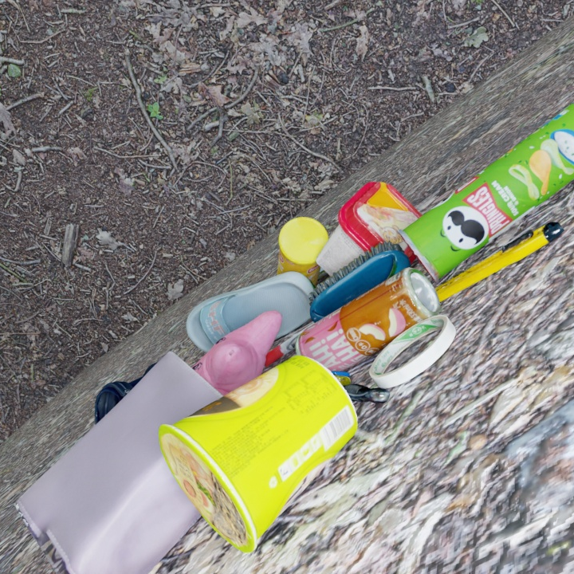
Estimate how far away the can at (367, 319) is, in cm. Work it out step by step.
Edge pixels: (300, 354), (428, 277)
Physical size across the view ≈ 14.8 cm
Apparent size = sqrt((428 - 300)^2 + (354 - 277)^2) = 149 px
Focal length ≈ 730 px
Distance = focal length * physical size / apparent size = 730 * 14.8 / 149 = 72.5 cm
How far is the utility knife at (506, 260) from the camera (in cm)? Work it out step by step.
Edge pixels: (437, 296), (561, 224)
Physical size across the view ≈ 13.8 cm
Apparent size = sqrt((561 - 437)^2 + (296 - 224)^2) = 143 px
Distance = focal length * physical size / apparent size = 730 * 13.8 / 143 = 70.4 cm
